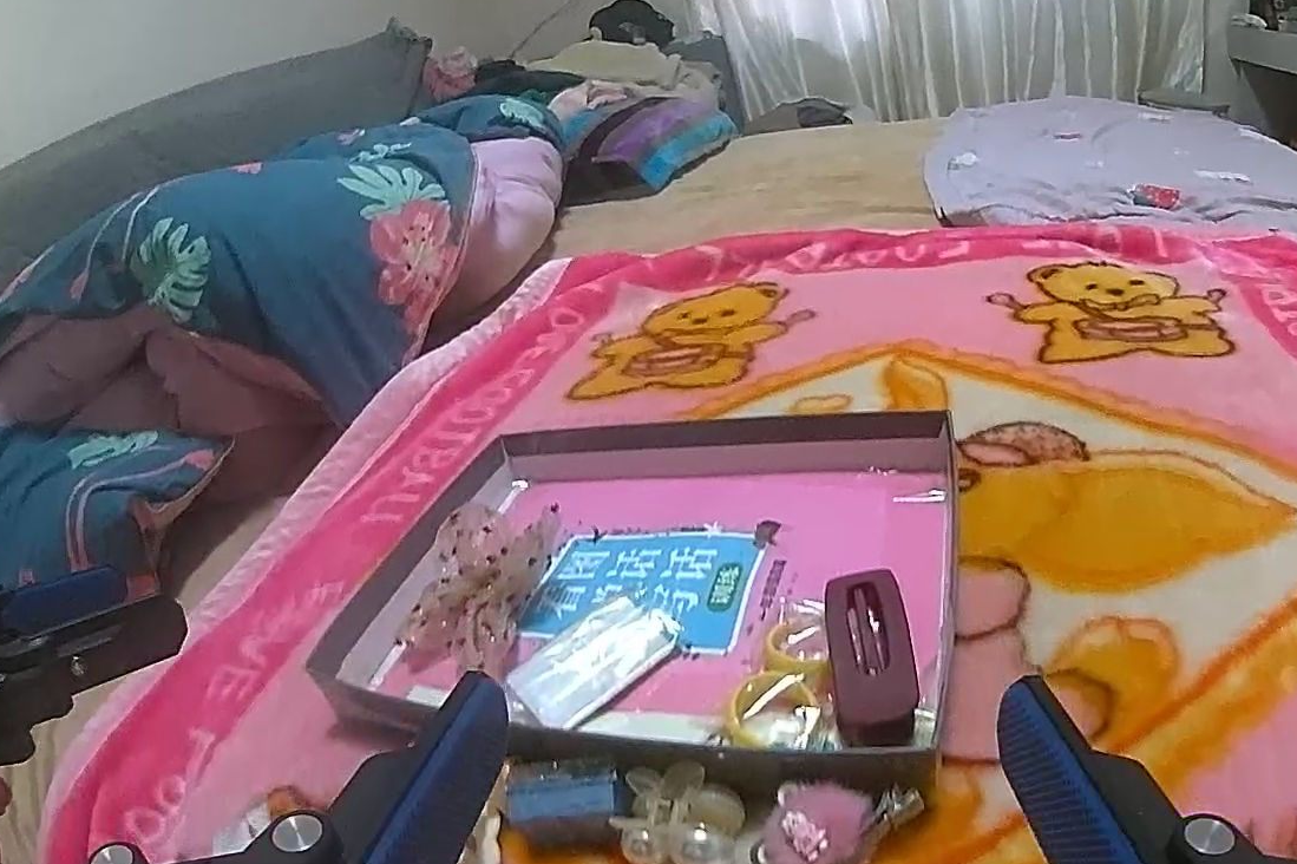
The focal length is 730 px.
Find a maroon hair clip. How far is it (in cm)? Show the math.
Position in the image: (866, 623)
Opposite edges: (831, 663), (915, 655)
Span in pixels = sqrt((915 - 831)**2 + (663 - 655)**2) = 84 px
Actual span ~ 3.3 cm
Depth = focal length * actual span / span in pixels = 730 * 3.3 / 84 = 28.7 cm
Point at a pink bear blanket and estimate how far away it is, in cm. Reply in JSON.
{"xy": [1253, 522], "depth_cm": 31.8}
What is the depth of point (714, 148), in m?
1.53
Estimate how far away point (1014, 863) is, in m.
0.22
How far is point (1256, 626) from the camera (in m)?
0.27
